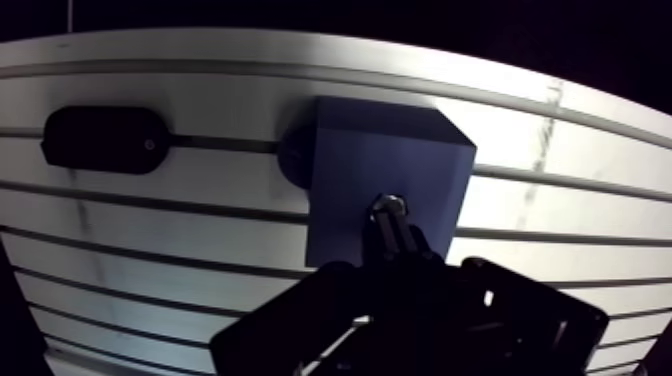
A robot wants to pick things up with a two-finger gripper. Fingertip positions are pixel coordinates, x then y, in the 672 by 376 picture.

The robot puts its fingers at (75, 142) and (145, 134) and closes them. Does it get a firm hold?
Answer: No

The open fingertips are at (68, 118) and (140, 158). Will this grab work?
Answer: No

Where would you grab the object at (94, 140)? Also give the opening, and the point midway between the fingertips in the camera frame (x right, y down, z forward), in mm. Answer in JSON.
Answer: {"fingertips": [[98, 91], [108, 180]], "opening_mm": 66, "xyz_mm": [-153, -38, 234]}

